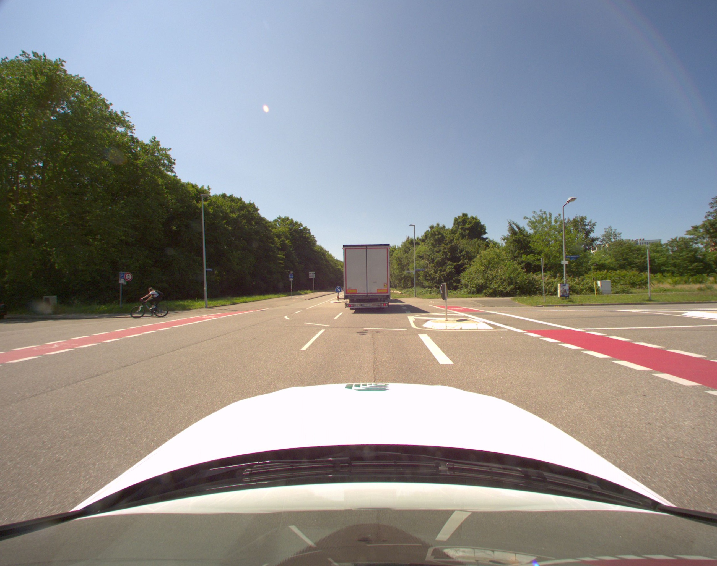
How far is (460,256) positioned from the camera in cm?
3247

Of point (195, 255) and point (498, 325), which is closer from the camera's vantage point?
point (498, 325)

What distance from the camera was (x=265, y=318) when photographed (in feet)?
43.2

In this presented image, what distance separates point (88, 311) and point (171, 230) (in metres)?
19.4

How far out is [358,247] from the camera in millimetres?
14305

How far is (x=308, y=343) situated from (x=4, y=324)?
2013cm

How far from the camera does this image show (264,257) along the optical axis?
1893 inches

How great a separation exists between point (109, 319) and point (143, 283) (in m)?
13.6

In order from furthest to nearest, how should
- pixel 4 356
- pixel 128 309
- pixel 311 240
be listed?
pixel 311 240
pixel 128 309
pixel 4 356

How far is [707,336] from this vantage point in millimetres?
6675

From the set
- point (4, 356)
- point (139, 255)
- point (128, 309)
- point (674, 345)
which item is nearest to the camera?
point (674, 345)

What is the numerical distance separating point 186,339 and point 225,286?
41.8 metres

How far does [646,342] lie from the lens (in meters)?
6.23

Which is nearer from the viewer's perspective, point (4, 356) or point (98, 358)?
point (98, 358)

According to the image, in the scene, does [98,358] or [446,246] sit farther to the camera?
[446,246]

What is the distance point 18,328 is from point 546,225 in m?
37.8

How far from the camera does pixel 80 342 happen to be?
8.18 m

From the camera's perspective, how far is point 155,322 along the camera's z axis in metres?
13.1

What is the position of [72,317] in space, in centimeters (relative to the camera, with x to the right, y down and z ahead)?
(-1884, 231, 1738)

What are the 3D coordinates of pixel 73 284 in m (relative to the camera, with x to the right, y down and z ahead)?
(-25.48, 0.25, 23.61)

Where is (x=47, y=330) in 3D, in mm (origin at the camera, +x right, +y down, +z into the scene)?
(-13592, 2070, 11528)

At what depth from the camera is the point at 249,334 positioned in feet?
28.1

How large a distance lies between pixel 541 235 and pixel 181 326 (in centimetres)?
3117
